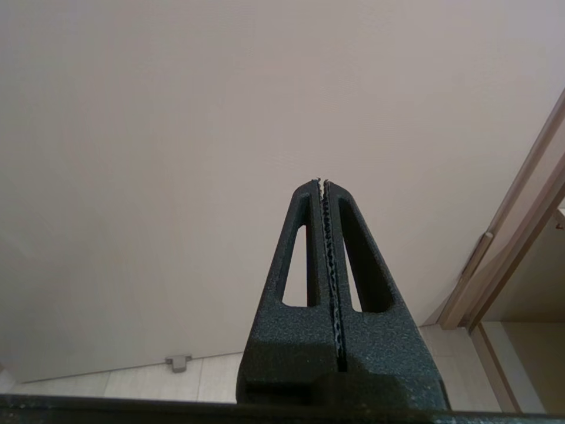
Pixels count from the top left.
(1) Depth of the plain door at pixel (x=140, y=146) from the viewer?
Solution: 40.1 centimetres
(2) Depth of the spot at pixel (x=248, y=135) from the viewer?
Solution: 41.7 centimetres
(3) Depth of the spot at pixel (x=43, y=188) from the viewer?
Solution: 41.2 centimetres
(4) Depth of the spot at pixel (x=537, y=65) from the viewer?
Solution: 42.5 centimetres
